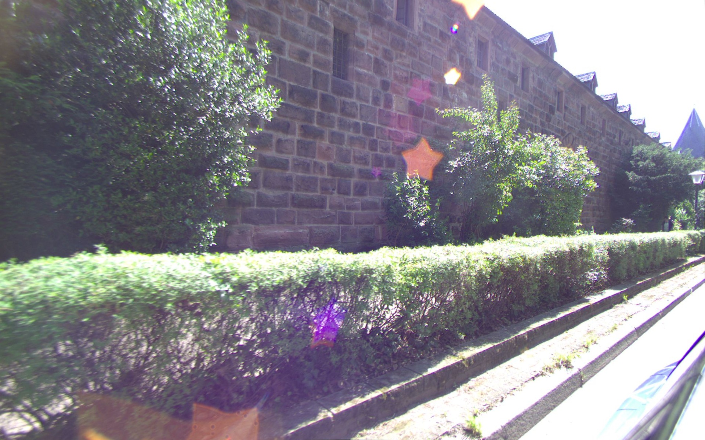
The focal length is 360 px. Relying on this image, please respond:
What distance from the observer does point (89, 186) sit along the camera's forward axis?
4.48 meters

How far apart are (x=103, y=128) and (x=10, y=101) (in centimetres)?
105

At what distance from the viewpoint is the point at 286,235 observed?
328 inches

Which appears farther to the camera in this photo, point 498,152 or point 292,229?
point 498,152

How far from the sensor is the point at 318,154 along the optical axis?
8959 millimetres

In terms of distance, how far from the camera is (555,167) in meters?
14.0

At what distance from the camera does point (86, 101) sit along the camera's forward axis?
16.5 feet

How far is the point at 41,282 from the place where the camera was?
18.3 ft

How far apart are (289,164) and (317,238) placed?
1.86 meters

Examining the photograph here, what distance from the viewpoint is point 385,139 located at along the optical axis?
10.5 m

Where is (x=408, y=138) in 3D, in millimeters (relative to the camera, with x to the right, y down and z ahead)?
(1833, -2272, 11098)

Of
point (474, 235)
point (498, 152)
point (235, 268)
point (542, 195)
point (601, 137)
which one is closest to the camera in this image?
point (235, 268)

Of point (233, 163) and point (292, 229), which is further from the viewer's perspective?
point (292, 229)

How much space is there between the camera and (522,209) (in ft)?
49.0

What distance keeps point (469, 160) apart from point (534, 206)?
9.13 metres

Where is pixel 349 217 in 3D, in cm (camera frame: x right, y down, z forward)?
(4, 6, 959)

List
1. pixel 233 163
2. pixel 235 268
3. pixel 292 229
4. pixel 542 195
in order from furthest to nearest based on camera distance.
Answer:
1. pixel 542 195
2. pixel 292 229
3. pixel 235 268
4. pixel 233 163

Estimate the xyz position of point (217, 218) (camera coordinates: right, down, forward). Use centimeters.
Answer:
(-233, 5, 652)

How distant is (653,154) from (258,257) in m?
29.6

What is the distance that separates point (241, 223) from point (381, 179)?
4369 millimetres

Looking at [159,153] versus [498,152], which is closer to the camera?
[159,153]

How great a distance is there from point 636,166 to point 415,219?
25389 millimetres

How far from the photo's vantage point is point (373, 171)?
33.2 ft
